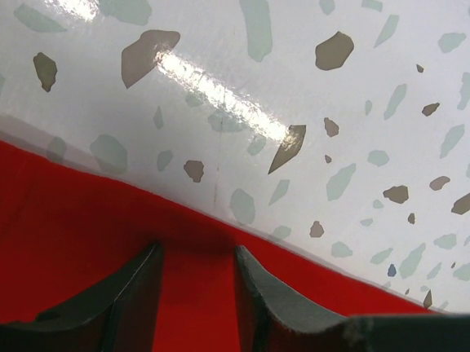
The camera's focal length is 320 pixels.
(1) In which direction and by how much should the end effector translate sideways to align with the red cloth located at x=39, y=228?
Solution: left: 0.062 m
